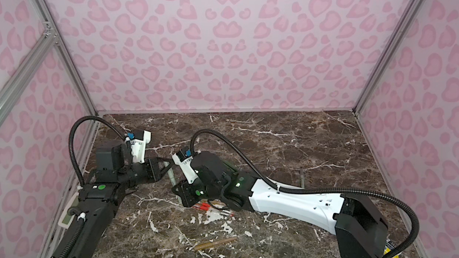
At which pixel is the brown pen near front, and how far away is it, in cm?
(198, 247), 85.7 cm
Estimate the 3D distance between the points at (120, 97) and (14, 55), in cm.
45.2
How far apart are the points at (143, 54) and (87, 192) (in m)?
0.637
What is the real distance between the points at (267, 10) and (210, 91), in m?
0.395
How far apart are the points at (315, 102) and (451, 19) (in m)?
0.542
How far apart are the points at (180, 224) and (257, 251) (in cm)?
25.7
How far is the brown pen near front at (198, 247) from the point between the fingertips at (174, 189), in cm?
20.6
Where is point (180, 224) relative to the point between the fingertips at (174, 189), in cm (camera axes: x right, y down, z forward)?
0.5, 13.4, 9.7
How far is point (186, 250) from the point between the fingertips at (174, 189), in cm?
20.6
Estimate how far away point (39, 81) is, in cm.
91.0
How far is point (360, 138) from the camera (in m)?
1.132
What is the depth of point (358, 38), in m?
1.008
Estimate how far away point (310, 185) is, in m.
0.997
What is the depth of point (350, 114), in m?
1.227
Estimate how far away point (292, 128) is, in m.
1.167
